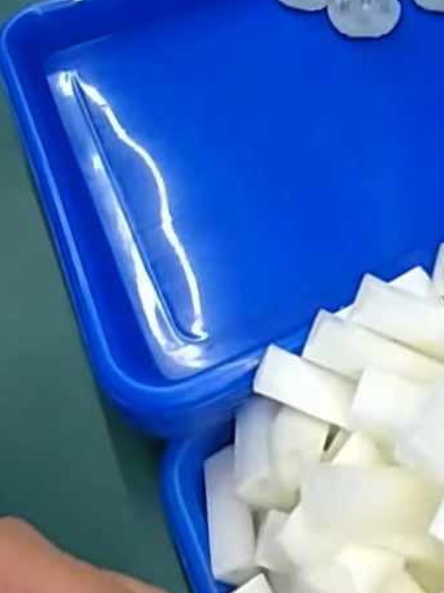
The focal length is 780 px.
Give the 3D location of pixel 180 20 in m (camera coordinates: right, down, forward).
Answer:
(-0.024, -0.161, 0.437)

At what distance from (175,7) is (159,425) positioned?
9.68 inches

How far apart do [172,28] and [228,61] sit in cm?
4.0

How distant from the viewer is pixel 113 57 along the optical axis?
441mm

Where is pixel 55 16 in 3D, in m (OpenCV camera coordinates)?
(-0.094, -0.156, 0.417)

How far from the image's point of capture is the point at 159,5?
430mm

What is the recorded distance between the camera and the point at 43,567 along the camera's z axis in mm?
226

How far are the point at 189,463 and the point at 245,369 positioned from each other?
4.8 centimetres

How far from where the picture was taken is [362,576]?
0.900ft

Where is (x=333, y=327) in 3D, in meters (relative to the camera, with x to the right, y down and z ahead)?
(0.039, 0.009, 0.282)

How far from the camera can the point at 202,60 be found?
1.486 feet

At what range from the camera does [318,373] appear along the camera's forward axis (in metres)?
0.29

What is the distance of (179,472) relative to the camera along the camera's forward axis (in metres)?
0.32

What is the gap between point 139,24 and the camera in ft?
1.42

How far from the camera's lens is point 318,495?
0.841 ft
